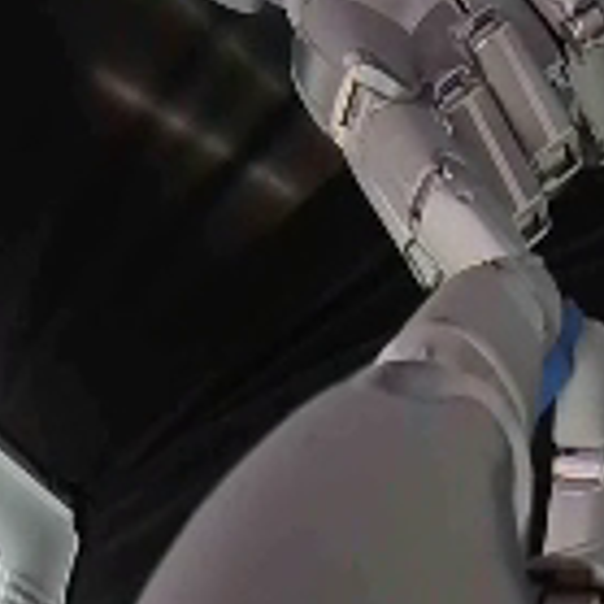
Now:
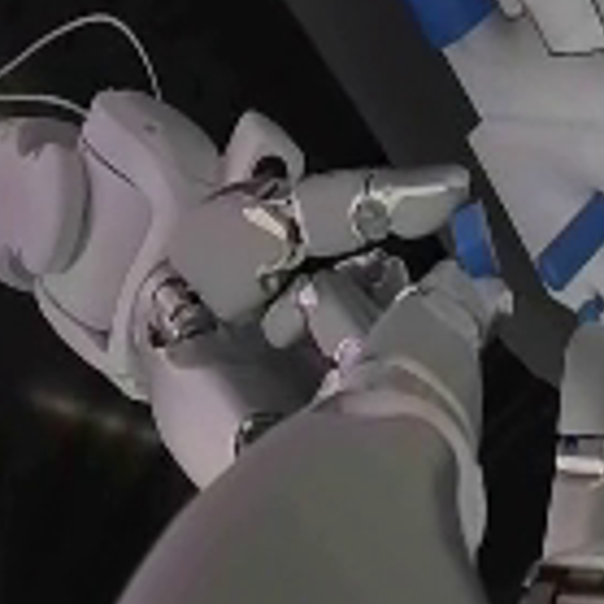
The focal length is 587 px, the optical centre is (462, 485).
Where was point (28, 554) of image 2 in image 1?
[70, 236]
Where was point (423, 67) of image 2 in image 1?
out of view
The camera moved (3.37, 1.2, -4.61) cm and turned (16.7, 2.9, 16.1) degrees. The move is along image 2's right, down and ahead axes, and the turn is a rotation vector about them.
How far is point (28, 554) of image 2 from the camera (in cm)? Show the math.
In image 1: (70, 236)
Lens distortion: too large to triangulate
Depth by eye ~ 96.3 cm
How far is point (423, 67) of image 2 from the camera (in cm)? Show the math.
In image 1: out of view, so can't triangulate
Depth by eye ~ 34.0 cm
